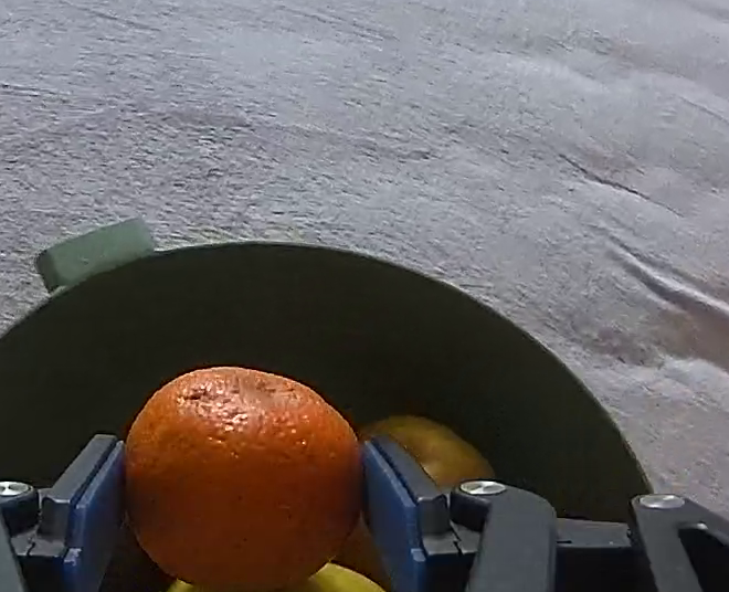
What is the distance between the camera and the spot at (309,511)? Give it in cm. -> 13.4 centimeters
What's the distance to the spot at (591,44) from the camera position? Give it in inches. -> 21.2 inches
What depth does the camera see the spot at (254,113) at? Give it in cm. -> 38.8 centimeters
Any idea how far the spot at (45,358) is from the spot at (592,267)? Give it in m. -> 0.263 meters
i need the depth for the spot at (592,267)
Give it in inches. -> 15.0 inches
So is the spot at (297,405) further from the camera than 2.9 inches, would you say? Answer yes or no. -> yes
